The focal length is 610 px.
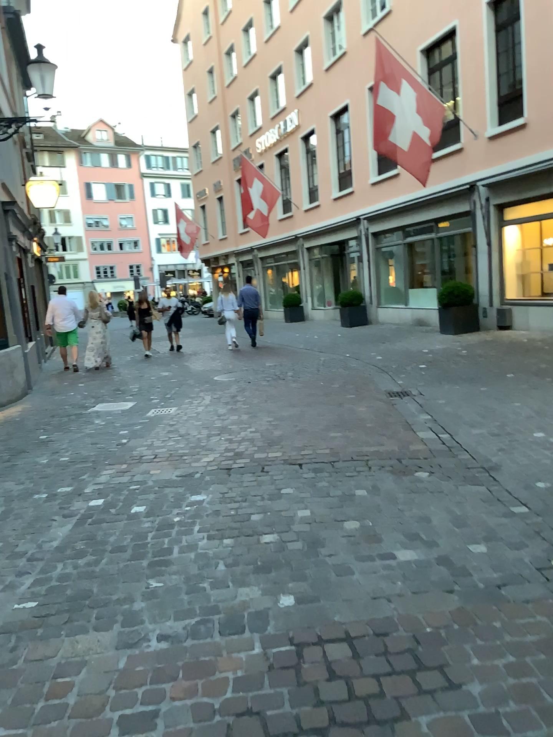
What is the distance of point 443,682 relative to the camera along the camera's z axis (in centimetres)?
199

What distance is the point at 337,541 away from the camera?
3.14 m

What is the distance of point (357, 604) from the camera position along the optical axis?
8.24 ft

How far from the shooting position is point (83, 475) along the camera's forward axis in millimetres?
4715

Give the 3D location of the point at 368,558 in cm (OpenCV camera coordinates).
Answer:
(45, 94, 292)

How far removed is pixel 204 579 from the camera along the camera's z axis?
283 centimetres

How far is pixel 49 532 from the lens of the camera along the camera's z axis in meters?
3.61

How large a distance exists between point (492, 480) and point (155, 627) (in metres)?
2.35

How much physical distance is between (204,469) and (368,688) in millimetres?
2754

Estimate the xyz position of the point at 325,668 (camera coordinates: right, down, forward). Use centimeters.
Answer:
(17, 106, 211)

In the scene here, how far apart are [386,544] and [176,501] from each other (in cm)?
147

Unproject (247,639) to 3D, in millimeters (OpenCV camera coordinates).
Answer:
(-104, 1054, 2318)

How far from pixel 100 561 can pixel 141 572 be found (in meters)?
0.30

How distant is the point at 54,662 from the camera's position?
2285mm

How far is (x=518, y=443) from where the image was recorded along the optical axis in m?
4.60

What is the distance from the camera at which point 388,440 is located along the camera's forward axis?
16.4ft

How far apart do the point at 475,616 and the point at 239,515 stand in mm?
1572
